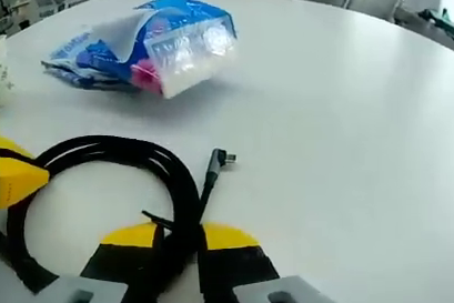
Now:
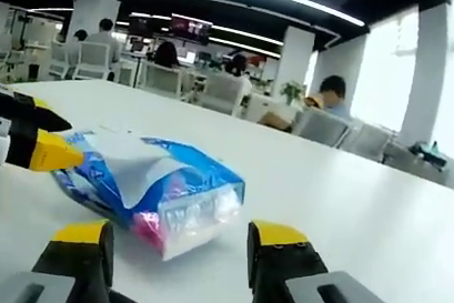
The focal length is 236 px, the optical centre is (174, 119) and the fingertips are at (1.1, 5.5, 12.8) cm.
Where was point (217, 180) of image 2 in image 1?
[199, 13]
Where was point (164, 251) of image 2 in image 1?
[163, 88]
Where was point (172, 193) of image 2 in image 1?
[156, 30]
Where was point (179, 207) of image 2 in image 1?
[166, 41]
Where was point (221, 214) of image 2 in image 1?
[214, 48]
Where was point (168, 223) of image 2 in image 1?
[159, 58]
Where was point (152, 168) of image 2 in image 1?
[139, 22]
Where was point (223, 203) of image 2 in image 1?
[213, 37]
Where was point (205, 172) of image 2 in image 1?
[186, 10]
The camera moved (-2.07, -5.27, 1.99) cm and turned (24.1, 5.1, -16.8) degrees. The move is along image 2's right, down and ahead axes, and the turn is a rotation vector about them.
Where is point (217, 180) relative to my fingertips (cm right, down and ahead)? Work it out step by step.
Match in image 1: (199, 13)
Lens distortion: too large to triangulate
Estimated depth ≈ 20.8 cm
Right of the camera ≈ 3.8 cm
Down from the camera ≈ 5.6 cm
Offset = (right, down, depth) - fingertips = (3.8, 5.6, 20.8) - (1.1, 5.5, 12.8) = (2.7, 0.1, 8.0) cm
Between the fingers? no
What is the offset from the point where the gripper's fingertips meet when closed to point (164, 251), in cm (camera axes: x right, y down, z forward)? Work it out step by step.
Match in image 1: (163, 88)
Lens distortion: too large to triangulate
Estimated depth ≈ 15.9 cm
Right of the camera ≈ -0.8 cm
Down from the camera ≈ 10.1 cm
Offset = (right, down, depth) - fingertips = (-0.8, 10.1, 15.9) - (1.1, 5.5, 12.8) = (-1.9, 4.6, 3.1) cm
Between the fingers? no
